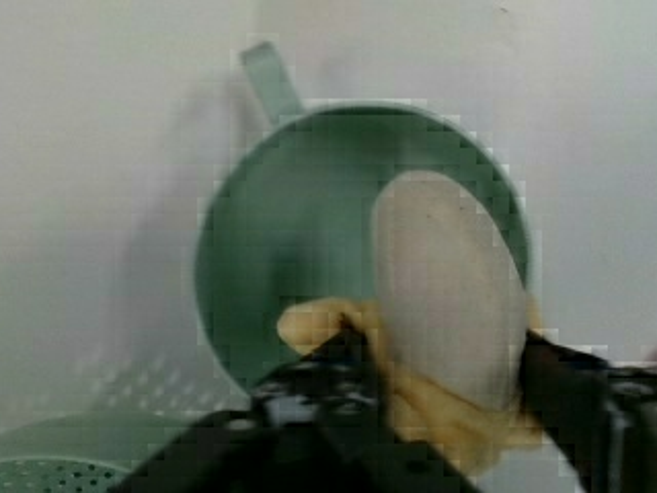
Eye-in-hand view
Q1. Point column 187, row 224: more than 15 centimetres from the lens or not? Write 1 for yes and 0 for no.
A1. 1

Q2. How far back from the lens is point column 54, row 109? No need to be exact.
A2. 31 centimetres.

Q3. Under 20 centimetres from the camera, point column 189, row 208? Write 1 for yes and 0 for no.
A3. 0

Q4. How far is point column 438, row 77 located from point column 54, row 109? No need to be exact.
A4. 19 centimetres.

